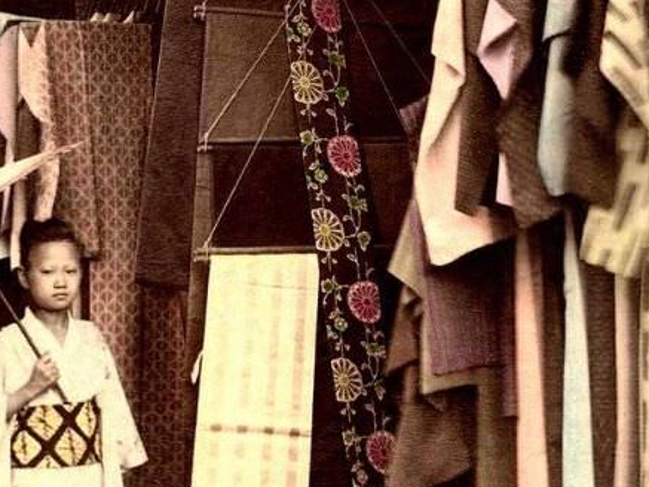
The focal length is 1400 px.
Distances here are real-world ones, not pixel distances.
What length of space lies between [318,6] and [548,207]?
118 centimetres

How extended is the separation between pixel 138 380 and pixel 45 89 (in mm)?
1010

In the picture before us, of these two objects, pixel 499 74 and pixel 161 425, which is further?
pixel 161 425

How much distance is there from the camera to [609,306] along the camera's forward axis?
3890 mm

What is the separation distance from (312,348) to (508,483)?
0.70 m

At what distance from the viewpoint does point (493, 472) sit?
13.4 ft

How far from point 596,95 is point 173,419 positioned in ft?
6.15

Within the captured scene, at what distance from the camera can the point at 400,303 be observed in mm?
4170

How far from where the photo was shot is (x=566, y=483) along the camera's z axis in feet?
12.8

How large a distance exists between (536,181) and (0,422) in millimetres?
1594

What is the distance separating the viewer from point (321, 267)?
4415 mm

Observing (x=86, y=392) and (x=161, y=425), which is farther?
(x=161, y=425)

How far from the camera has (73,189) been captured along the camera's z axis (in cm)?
449

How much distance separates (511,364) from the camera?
13.2 feet

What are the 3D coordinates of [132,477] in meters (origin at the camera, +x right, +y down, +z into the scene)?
(-0.65, 0.79, 4.70)

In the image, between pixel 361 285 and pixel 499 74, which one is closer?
pixel 499 74

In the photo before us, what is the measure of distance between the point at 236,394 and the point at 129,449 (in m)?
0.35

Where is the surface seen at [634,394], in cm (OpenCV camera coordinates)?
(84, 41, 383)

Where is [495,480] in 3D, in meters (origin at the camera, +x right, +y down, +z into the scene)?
(0.50, 0.69, 4.10)

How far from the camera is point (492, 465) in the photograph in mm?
4090

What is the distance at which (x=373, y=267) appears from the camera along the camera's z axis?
4.50 m
